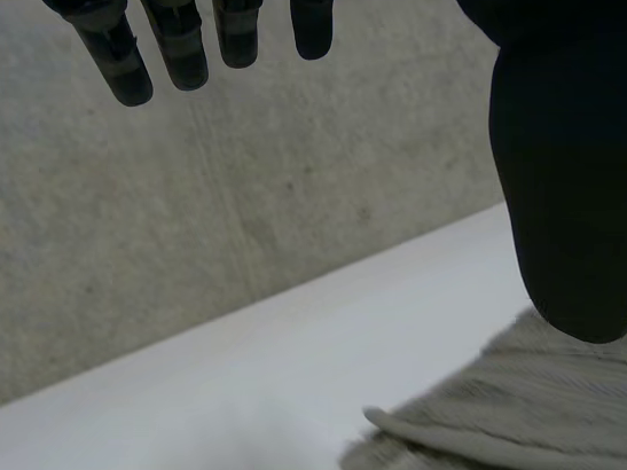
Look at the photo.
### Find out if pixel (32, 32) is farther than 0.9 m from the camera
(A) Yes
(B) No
(B)

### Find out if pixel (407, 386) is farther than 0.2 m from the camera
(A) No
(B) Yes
(B)

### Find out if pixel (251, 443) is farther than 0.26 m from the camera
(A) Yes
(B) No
(A)

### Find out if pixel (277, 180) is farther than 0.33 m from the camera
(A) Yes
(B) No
(A)

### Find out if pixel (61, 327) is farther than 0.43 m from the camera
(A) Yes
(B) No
(A)

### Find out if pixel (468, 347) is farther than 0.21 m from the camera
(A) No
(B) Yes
(B)

